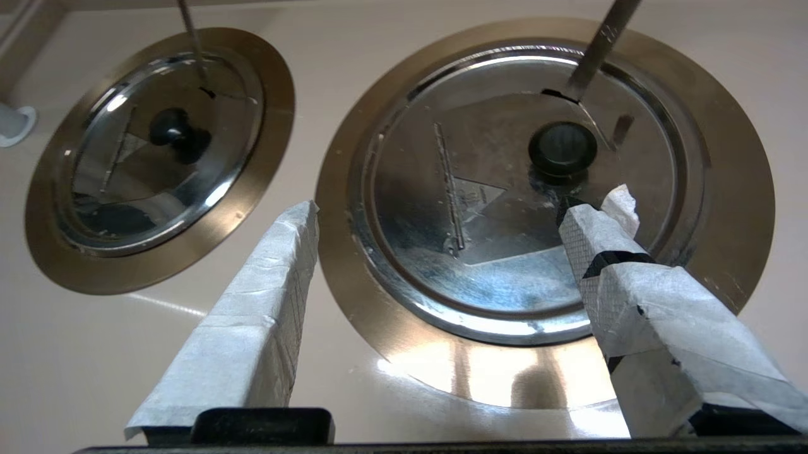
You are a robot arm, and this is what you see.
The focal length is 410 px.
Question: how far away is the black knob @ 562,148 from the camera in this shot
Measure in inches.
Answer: 10.4in, roughly.

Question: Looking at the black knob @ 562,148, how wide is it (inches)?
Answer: Approximately 1.7in.

